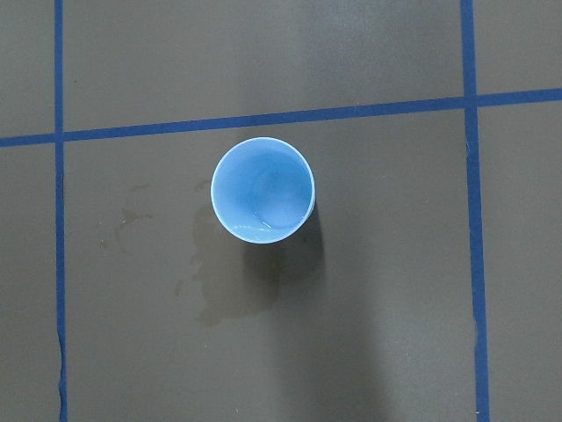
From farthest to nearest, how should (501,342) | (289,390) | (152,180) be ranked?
1. (152,180)
2. (289,390)
3. (501,342)

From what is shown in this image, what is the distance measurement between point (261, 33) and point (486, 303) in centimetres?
30.9

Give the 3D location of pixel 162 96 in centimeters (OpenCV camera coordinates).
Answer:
(-11.7, -11.1, 39.6)

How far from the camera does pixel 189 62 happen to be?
39.1 cm

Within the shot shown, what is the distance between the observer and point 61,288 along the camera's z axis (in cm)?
41.8

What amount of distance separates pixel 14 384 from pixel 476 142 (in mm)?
516

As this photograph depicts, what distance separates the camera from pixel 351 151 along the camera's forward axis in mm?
358

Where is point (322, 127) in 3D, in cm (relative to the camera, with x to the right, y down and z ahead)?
(3.7, -7.3, 36.4)

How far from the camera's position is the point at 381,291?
1.155 feet

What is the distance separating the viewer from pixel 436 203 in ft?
1.126

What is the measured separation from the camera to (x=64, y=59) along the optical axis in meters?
0.419

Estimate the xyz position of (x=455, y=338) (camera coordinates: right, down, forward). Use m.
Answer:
(0.146, 0.108, 0.339)

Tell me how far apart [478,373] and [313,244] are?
6.77 inches

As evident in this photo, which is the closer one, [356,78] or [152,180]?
[356,78]

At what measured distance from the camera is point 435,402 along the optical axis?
0.342m

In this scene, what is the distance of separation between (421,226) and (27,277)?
400 millimetres

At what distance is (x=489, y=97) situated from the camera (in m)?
0.336

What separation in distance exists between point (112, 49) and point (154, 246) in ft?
0.665

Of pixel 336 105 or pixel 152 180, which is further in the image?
pixel 152 180

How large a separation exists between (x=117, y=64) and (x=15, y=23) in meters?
0.135

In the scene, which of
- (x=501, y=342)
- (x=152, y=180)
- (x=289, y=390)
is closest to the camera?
(x=501, y=342)

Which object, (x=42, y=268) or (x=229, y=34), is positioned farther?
(x=42, y=268)

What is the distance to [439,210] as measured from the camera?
34.3cm
